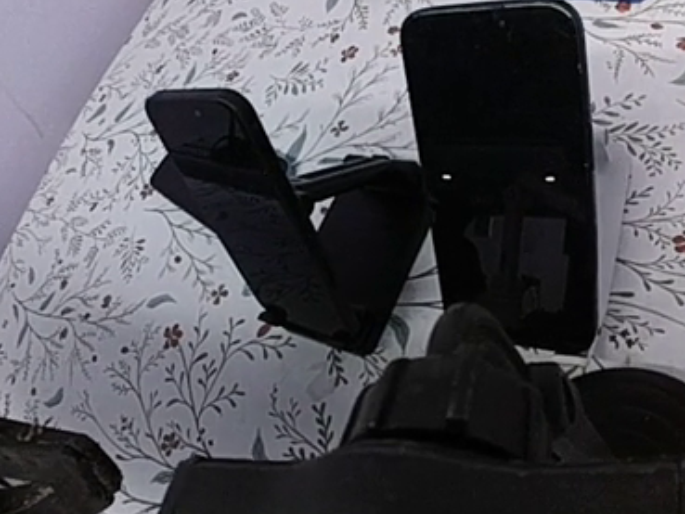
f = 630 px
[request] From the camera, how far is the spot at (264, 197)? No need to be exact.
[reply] Somewhere near 27 centimeters.
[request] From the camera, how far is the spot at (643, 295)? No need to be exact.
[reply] Somewhere near 27 centimeters.
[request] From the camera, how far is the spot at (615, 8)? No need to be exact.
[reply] Somewhere near 36 centimeters.
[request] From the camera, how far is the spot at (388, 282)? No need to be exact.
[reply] Somewhere near 34 centimeters.
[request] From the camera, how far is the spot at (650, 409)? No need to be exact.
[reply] Somewhere near 24 centimeters.
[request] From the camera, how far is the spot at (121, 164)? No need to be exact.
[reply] Somewhere near 58 centimeters.
